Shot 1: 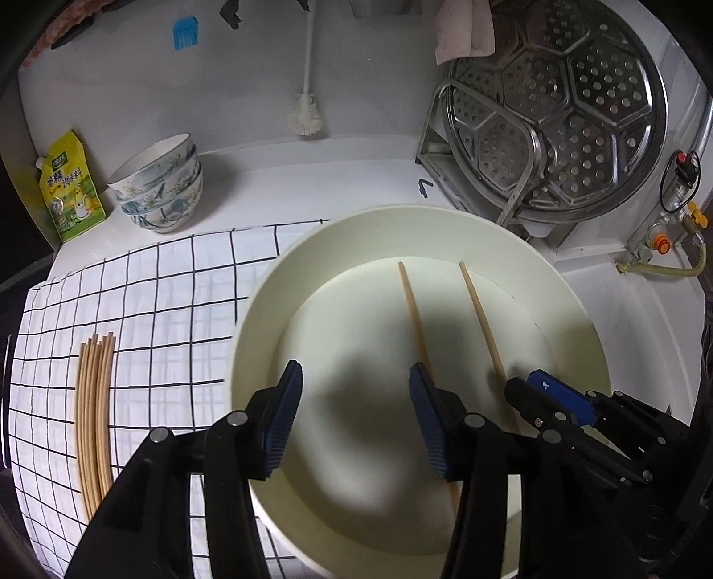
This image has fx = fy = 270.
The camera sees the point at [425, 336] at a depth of 22.0 cm.
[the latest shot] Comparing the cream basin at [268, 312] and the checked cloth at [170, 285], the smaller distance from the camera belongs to the cream basin.
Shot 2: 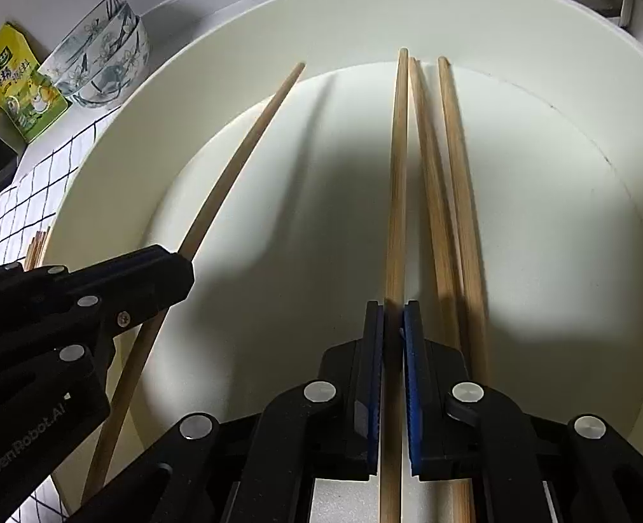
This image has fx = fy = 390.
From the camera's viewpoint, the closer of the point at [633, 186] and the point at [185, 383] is the point at [633, 186].
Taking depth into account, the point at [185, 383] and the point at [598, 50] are 23.4 cm apart.
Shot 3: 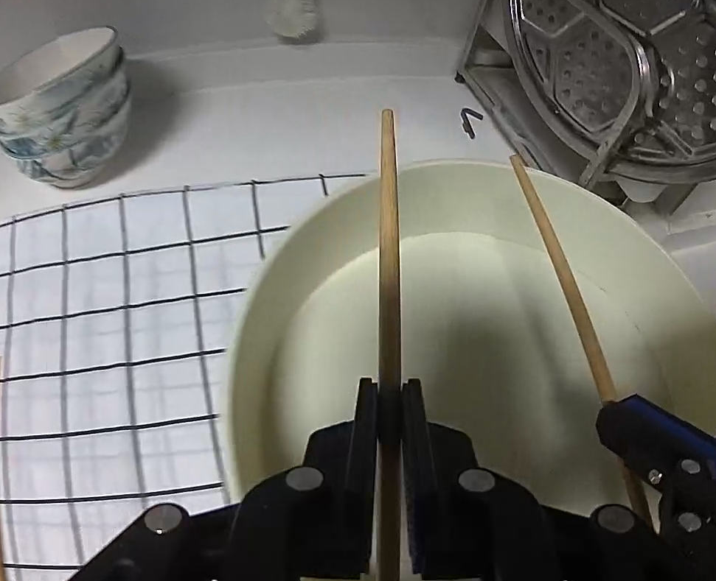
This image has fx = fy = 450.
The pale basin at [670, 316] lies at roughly 25.3 cm from the camera.
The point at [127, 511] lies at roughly 20.2 cm from the camera.
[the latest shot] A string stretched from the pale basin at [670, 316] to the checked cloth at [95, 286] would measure 38.7 cm.
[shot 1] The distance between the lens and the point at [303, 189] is 35.0 cm.
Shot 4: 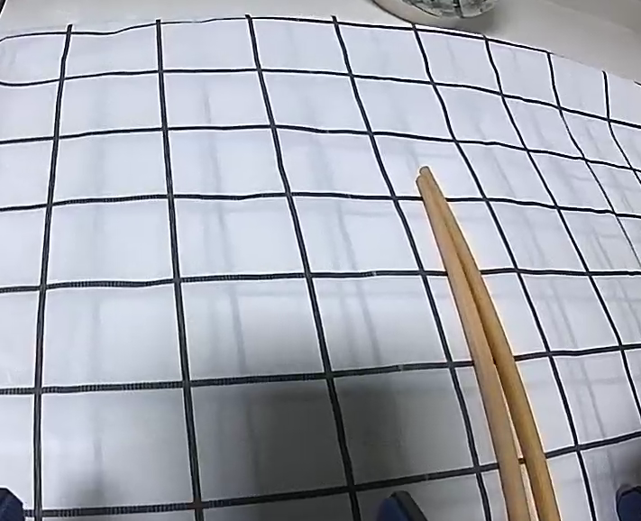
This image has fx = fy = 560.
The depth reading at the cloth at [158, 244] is 19.6 cm.
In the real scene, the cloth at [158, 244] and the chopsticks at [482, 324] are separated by 12.6 cm, point to point.
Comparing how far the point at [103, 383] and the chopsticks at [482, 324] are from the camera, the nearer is the point at [103, 383].
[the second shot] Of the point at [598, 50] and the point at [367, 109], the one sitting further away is the point at [367, 109].
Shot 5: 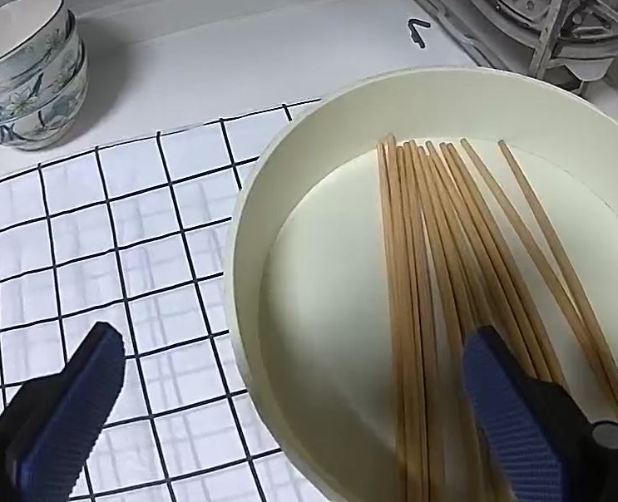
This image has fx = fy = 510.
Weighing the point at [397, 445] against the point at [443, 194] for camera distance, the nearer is the point at [397, 445].
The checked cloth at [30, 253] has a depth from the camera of 32.4 cm.
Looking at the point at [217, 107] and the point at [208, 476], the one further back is the point at [217, 107].
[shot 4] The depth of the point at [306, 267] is 20.6 cm.
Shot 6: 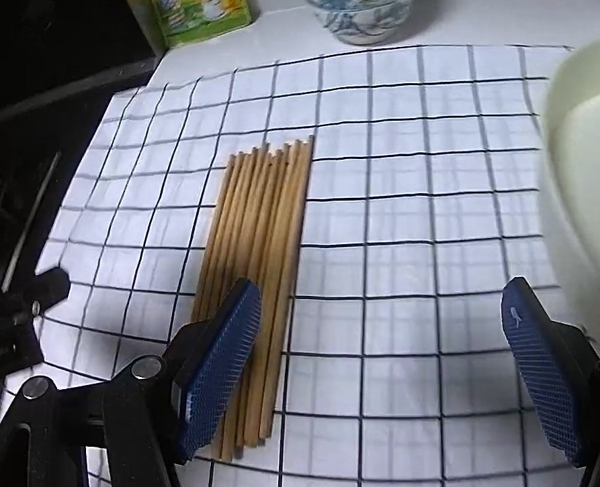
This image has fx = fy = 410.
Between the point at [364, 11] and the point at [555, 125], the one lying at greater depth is the point at [364, 11].
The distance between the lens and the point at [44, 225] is 40.6 cm.
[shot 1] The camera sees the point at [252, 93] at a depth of 27.1 cm.
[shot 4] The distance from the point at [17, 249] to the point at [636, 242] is 30.4 cm.
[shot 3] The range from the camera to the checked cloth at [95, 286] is 26.6 cm.
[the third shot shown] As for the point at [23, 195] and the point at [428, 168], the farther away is the point at [23, 195].
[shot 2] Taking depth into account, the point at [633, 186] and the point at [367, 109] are 13.7 cm apart.
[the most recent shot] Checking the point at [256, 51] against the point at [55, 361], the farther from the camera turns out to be the point at [256, 51].
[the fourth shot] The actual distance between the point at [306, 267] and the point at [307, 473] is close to 7.7 cm.
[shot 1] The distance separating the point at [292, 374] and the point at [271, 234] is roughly 18.8 cm.
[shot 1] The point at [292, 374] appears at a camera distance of 10.9 cm.
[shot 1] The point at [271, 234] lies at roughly 26.0 cm from the camera.
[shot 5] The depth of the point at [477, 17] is 43.7 cm.
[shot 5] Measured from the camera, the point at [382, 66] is 43.6 cm away.
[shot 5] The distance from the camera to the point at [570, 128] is 31.7 cm.
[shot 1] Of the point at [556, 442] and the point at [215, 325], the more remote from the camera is the point at [215, 325].
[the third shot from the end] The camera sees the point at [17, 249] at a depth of 18.0 cm.
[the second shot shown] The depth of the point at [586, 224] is 13.1 cm.
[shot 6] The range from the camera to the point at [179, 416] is 7.8 cm.
